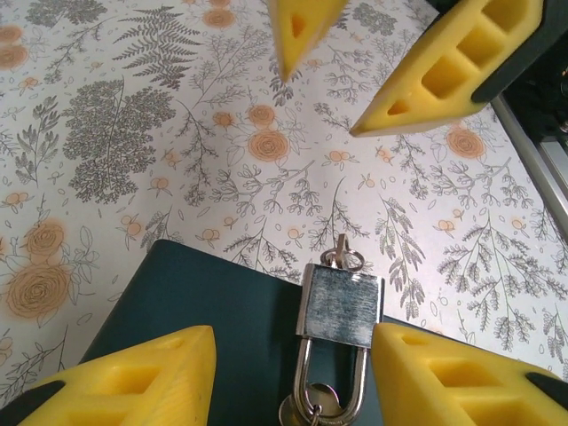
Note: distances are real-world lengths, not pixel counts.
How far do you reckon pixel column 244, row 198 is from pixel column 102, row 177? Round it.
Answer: Best guess: 13 cm.
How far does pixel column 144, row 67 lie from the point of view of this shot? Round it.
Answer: About 38 cm.
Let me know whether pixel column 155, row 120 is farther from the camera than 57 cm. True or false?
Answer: false
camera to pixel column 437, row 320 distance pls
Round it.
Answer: It's 26 cm away.
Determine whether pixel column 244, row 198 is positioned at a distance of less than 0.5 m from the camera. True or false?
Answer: true
